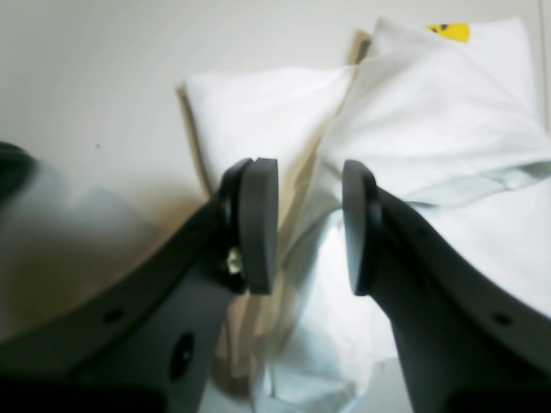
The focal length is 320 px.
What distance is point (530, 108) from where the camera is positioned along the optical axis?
226 millimetres

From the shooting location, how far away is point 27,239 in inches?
7.22

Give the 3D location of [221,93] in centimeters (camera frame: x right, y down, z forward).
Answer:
(-3.2, -6.8, 19.4)

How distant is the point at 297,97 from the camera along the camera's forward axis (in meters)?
0.20

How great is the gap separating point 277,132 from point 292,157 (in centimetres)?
1.9

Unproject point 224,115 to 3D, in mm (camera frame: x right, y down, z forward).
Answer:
(-30, -55, 194)

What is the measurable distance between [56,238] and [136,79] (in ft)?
0.33

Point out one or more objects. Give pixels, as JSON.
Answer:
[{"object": "T-shirt", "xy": [444, 115]}]

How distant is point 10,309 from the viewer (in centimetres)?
18.1

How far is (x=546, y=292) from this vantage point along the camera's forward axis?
21.3cm

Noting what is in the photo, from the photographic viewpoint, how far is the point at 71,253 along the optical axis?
0.18 metres

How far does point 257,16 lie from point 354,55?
68mm

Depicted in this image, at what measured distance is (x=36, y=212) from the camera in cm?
18.4

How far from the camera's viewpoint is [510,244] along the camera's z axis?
0.677 feet

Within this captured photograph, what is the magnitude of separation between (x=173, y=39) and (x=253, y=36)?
0.05 meters
